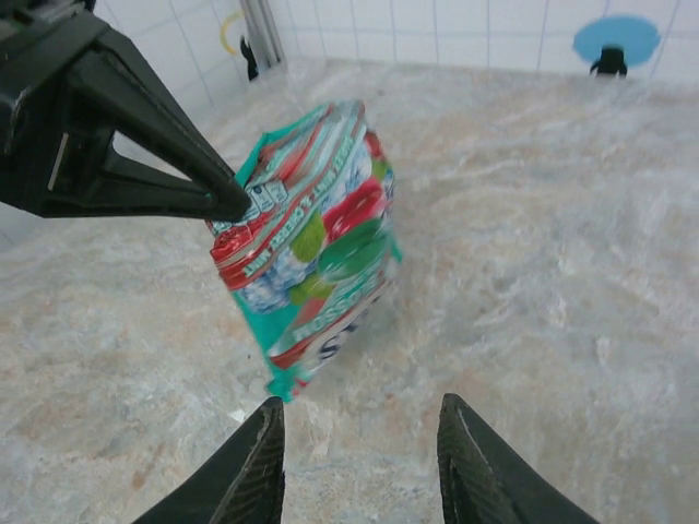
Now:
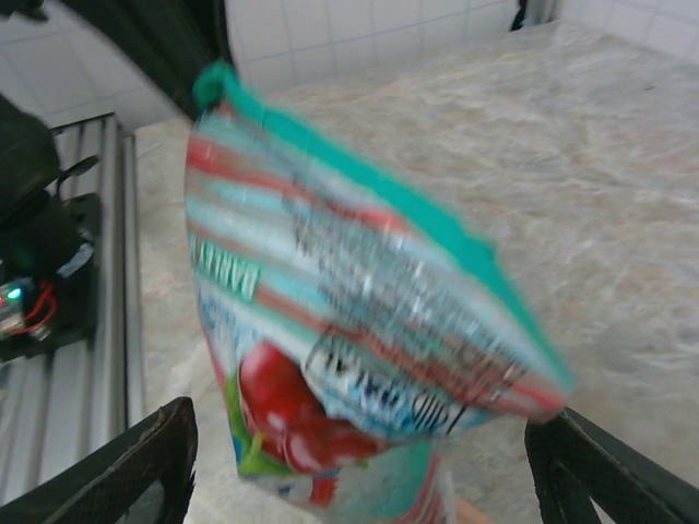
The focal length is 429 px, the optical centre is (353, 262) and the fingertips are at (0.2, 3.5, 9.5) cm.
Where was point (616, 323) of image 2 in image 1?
[450, 303]
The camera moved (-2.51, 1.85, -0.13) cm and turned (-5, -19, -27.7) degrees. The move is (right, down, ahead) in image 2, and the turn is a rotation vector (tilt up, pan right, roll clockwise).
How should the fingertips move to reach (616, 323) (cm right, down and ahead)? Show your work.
Match in image 1: (450, 303)
Lens distortion: small, but the shift is too small to rely on once the turn is undone
Depth ≈ 29.0 cm
Right of the camera ≈ 18.0 cm
Down from the camera ≈ 4.2 cm
From the fingertips = (right, down, depth) - fingertips = (18.0, 4.2, 29.0) - (0.2, 3.5, 9.5) = (17.8, 0.7, 19.5) cm
Between the fingers? no
